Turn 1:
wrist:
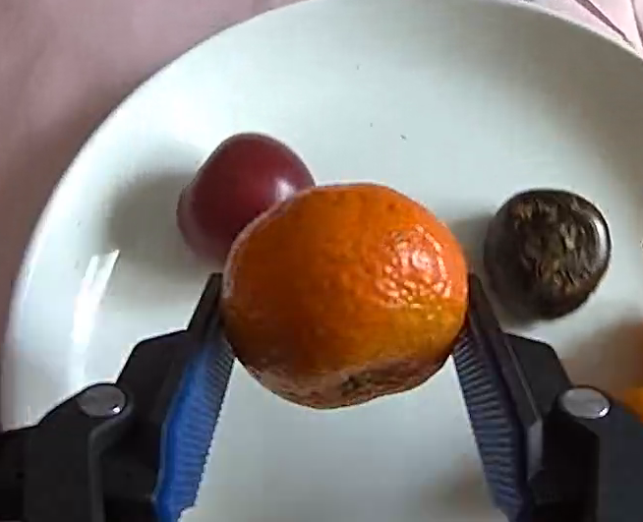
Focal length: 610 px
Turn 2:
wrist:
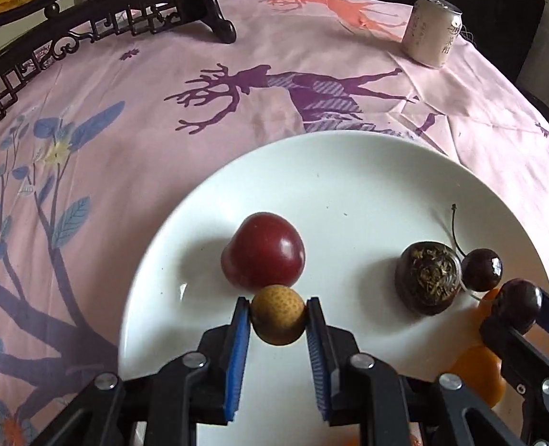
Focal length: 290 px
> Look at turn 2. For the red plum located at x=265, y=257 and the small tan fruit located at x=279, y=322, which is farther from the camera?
the red plum
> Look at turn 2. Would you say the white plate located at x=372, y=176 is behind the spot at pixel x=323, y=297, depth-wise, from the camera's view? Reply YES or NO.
YES
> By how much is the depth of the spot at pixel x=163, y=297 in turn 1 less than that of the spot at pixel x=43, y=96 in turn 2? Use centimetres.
7 cm
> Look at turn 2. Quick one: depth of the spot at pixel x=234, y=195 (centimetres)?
around 16 cm
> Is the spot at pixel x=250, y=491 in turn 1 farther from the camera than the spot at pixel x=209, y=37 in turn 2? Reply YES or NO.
NO
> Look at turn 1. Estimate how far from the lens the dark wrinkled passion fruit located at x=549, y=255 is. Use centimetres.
around 17 cm
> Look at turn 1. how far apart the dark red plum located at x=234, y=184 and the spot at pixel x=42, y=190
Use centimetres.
around 8 cm
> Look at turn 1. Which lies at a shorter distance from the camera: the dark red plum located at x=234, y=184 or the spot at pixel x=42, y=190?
the dark red plum located at x=234, y=184
